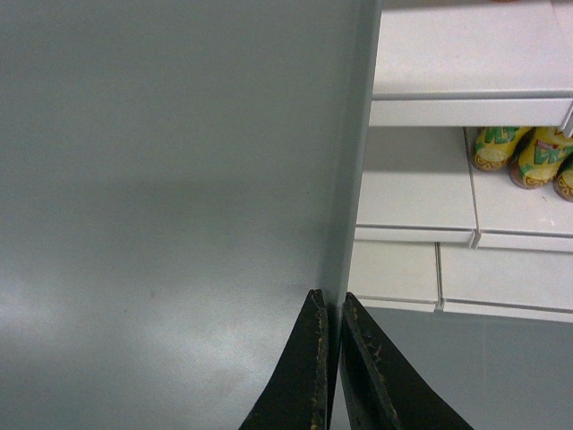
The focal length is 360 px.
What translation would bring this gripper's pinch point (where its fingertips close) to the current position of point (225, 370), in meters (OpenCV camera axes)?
(-0.029, 0.021, 0.006)

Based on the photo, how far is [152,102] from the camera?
0.140 m

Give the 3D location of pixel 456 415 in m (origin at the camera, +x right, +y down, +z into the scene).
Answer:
(0.028, 0.033, 0.061)

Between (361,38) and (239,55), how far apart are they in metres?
0.046

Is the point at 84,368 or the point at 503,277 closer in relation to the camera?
the point at 84,368

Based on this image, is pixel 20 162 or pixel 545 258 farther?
pixel 545 258

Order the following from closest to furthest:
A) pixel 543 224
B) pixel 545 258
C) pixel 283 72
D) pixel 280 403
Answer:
pixel 280 403
pixel 283 72
pixel 543 224
pixel 545 258

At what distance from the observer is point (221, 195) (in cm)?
12.3

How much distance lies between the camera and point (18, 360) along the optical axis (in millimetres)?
120

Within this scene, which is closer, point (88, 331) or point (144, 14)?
point (88, 331)

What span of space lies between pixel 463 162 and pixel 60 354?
0.702m

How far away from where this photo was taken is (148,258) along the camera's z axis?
121mm

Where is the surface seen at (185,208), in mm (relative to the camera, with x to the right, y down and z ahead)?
(-37, -5, 124)

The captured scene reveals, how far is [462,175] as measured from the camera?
2.165 ft

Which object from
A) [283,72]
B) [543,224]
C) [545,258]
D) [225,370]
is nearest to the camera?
[225,370]

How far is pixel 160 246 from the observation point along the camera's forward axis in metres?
0.121

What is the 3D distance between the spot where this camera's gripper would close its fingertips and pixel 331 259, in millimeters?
14

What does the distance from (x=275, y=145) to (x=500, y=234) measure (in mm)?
597

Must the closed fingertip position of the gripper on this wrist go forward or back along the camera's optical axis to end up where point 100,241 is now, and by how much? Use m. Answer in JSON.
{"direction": "forward", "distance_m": 0.024}

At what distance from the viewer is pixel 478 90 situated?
0.349 metres

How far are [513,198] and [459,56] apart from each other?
355 mm

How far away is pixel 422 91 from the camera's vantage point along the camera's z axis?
0.356m

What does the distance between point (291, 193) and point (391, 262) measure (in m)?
0.701

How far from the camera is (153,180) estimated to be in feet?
0.424

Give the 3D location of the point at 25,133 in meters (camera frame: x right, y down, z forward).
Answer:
(-0.112, -0.037, 0.149)

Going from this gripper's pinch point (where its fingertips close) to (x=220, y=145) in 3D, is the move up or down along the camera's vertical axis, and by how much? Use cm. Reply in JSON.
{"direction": "up", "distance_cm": 5.0}
